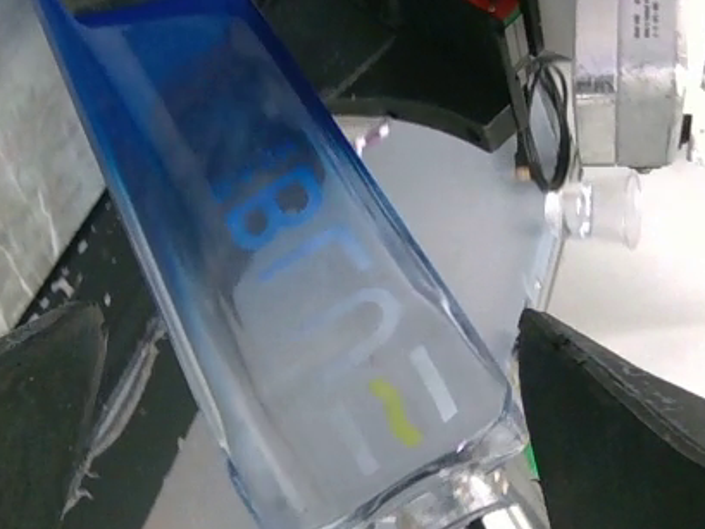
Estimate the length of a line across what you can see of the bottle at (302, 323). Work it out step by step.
Actual span ≈ 6.0 cm
Edges: (187, 376), (430, 266)
Span in pixels = √((430 - 187)² + (376 - 266)²) = 267 px
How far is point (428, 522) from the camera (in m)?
0.143
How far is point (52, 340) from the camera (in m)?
0.123
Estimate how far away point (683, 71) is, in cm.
15.6
